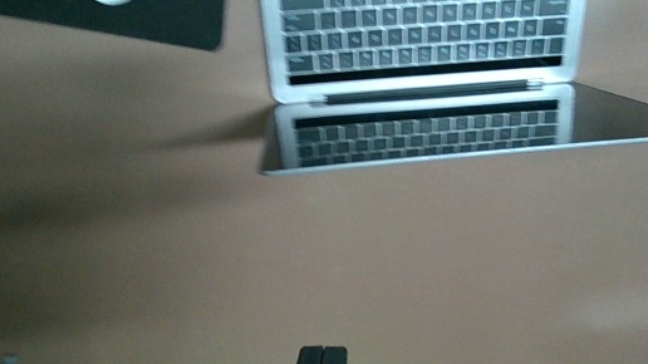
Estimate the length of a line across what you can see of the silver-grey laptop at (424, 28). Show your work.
Physical size ≈ 30.5 cm
Edge pixels: (264, 28), (582, 28)
Size in the image = 582 − 264 = 318 px
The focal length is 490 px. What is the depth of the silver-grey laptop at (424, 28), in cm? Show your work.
Depth = focal length × physical size ÷ size in the image = 490 × 30.5 ÷ 318 = 47.0 cm
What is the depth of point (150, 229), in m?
0.511
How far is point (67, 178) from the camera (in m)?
0.477
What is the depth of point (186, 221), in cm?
51.1
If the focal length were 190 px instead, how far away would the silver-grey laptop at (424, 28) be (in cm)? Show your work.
Depth = focal length × physical size ÷ size in the image = 190 × 30.5 ÷ 318 = 18.2 cm
